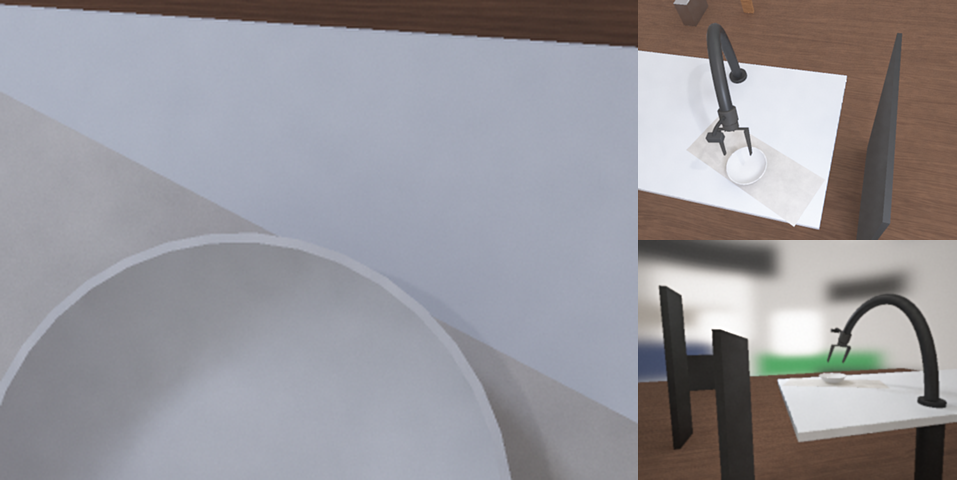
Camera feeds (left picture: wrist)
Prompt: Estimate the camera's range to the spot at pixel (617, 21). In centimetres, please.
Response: Looking through the camera, the spot at pixel (617, 21) is about 108 centimetres away.

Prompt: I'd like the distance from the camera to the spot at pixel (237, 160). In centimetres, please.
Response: The z-distance from the camera to the spot at pixel (237, 160) is 31 centimetres.

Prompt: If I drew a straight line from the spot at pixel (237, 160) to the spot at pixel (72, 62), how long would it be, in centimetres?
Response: The straight-line distance between the spot at pixel (237, 160) and the spot at pixel (72, 62) is 8 centimetres.

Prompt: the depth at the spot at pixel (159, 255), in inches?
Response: The distance between the lens and the spot at pixel (159, 255) is 10 inches.

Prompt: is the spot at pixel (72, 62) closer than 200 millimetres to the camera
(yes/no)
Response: no

